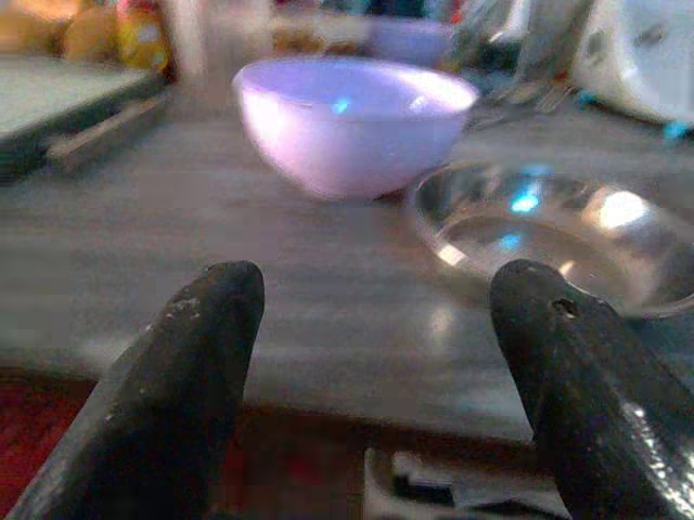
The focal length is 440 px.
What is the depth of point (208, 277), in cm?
8.8
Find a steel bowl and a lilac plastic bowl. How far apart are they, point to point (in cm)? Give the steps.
Steel bowl: pixel (483, 216), depth ≈ 24.6 cm
Lilac plastic bowl: pixel (350, 127), depth ≈ 21.2 cm
Offset in the image plane ≈ 8.4 cm
Depth offset = 24.6 − 21.2 = 3.4 cm
Total distance = √(offset in the image plane² + depth offset²) = √(8.4² + 3.4²) = 9.1 cm
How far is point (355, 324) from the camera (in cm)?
17.7
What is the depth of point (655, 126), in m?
0.480
